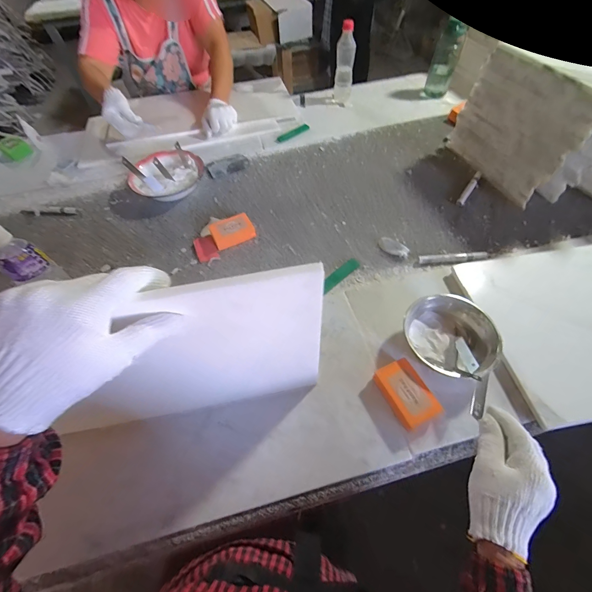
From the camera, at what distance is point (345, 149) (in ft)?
2.911

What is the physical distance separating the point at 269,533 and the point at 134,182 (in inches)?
31.42

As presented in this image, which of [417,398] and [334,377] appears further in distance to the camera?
[334,377]

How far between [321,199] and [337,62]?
0.531 m

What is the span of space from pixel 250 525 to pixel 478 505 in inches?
11.36

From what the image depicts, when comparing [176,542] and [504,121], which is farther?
[504,121]

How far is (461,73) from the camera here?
44.15 inches

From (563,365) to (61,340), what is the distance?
0.716 meters

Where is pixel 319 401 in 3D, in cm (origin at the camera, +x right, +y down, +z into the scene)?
(3.8, 16.9, 47.9)

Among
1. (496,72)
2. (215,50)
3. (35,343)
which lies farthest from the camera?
(215,50)

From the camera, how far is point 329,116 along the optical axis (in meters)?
0.980

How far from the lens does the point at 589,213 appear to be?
0.713 meters

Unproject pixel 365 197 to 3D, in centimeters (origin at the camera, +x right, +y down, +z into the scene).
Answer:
(18.2, -25.7, 77.9)

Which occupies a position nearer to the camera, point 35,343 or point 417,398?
point 35,343

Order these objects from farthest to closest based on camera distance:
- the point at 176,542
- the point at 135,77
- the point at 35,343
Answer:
the point at 135,77 → the point at 176,542 → the point at 35,343

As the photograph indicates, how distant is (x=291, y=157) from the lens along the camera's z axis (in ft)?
2.852

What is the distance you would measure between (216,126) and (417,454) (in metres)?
0.962

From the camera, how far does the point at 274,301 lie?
0.266 meters

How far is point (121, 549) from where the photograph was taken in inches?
15.41

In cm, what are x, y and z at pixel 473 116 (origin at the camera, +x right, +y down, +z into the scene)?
(45.1, -45.6, 75.9)

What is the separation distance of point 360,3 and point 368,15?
119 millimetres

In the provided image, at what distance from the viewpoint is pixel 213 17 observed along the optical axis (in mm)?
917

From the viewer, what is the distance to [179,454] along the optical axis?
1.487 ft
